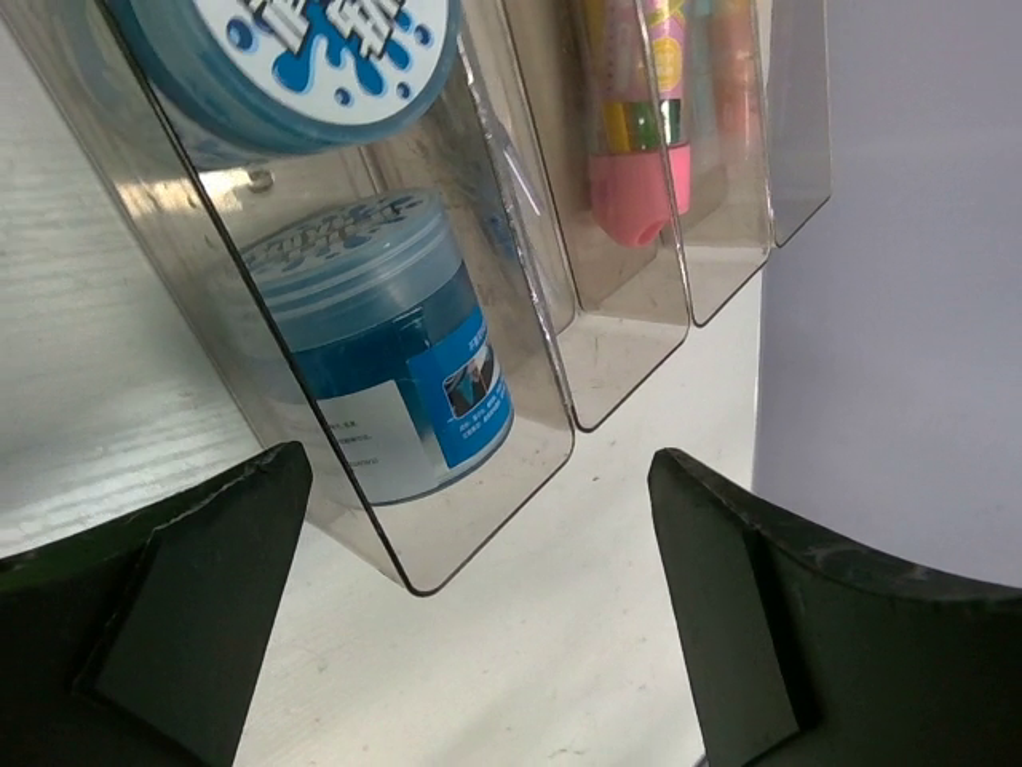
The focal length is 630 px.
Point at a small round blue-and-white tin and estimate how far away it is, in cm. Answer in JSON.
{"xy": [363, 283], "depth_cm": 14.2}
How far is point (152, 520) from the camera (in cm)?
9.7
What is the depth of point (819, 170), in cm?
33.7
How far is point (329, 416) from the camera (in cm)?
15.3
